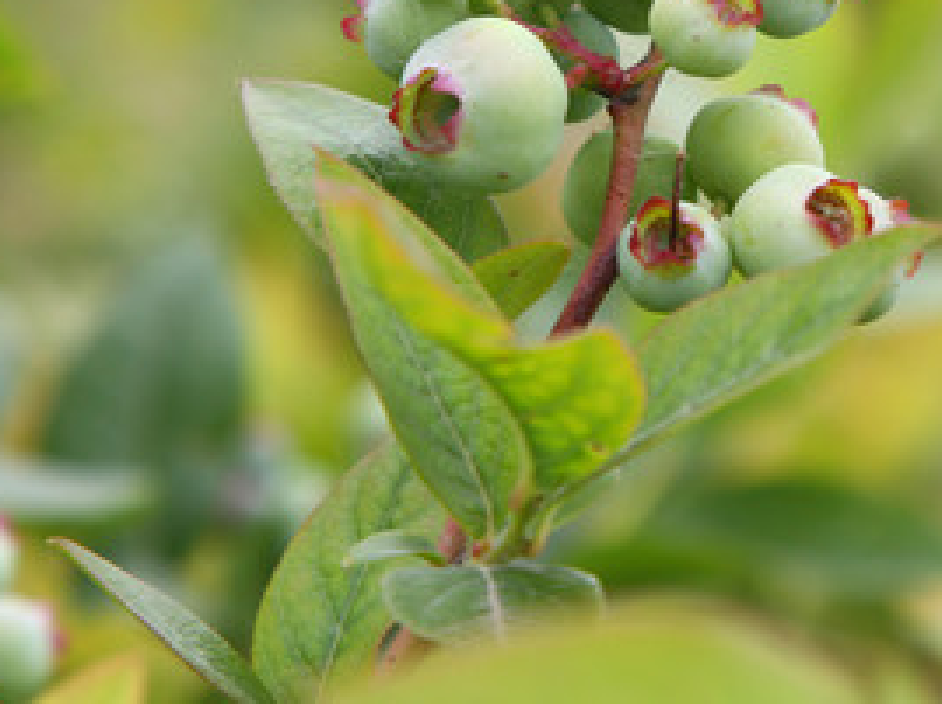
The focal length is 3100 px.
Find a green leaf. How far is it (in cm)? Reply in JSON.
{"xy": [758, 330], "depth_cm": 19.2}
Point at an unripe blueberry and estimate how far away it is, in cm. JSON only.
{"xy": [481, 106], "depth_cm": 19.4}
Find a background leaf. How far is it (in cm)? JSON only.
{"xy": [358, 145], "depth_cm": 20.8}
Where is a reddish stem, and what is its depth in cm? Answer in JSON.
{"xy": [614, 194], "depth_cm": 20.2}
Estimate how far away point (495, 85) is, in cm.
19.4
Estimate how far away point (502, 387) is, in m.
0.193
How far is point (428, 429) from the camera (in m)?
0.199
